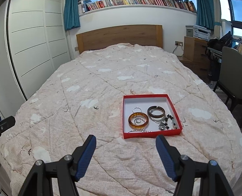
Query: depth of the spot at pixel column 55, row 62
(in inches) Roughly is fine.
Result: The spot at pixel column 55, row 62 is at a depth of 59 in.
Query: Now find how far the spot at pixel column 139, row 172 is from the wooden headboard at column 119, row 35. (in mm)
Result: Straight-line distance, the wooden headboard at column 119, row 35 to the spot at pixel column 139, row 172: 1949 mm.
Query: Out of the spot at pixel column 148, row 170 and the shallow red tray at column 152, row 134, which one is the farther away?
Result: Of the spot at pixel column 148, row 170 and the shallow red tray at column 152, row 134, the more distant from the viewpoint is the shallow red tray at column 152, row 134.
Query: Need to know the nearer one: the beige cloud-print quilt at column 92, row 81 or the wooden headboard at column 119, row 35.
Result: Of the wooden headboard at column 119, row 35 and the beige cloud-print quilt at column 92, row 81, the one nearer the lens is the beige cloud-print quilt.
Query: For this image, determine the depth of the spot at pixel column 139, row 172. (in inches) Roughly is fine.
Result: From where the picture was taken, the spot at pixel column 139, row 172 is about 9 in away.
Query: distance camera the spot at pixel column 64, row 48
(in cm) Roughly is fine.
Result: The spot at pixel column 64, row 48 appears at a camera distance of 176 cm.
